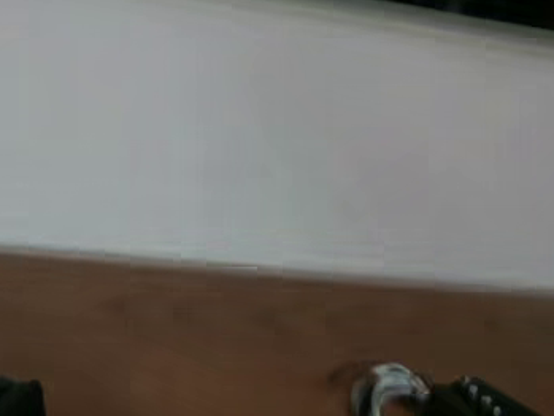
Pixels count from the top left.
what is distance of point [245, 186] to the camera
Depth: 69 centimeters.
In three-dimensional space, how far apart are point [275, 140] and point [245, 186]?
My estimate is 8 centimeters.
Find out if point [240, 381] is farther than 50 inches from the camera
no
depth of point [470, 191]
That's 75 centimeters.
